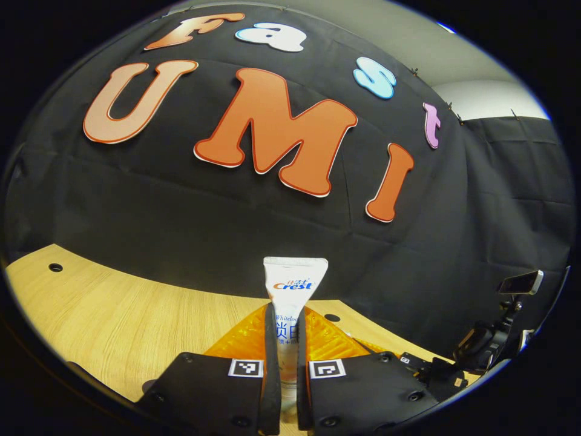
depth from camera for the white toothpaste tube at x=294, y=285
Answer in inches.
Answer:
5
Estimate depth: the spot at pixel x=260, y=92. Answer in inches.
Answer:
16
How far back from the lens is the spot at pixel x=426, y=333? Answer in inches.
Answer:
33
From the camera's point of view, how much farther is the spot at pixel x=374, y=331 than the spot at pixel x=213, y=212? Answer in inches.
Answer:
4
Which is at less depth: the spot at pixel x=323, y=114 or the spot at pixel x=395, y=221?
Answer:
spot at pixel x=323, y=114
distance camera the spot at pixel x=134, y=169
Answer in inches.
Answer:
14
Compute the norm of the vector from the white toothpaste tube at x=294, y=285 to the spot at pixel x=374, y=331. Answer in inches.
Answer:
27
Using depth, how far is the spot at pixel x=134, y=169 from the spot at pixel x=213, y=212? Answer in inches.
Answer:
10
